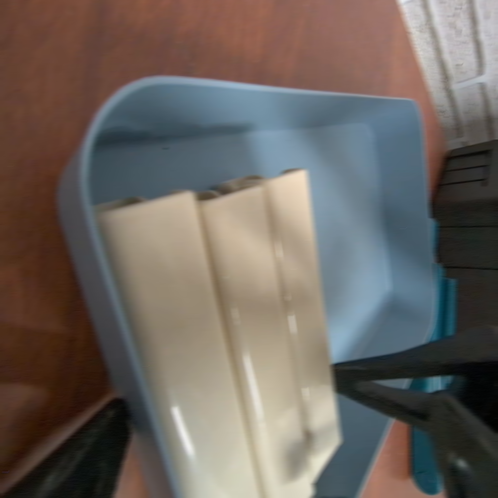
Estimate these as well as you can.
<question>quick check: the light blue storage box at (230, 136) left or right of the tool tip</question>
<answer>Left.</answer>
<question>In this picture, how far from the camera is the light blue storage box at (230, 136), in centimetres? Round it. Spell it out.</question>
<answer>Fifteen centimetres.</answer>
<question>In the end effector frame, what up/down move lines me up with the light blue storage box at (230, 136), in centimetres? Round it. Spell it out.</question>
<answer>Six centimetres up.</answer>
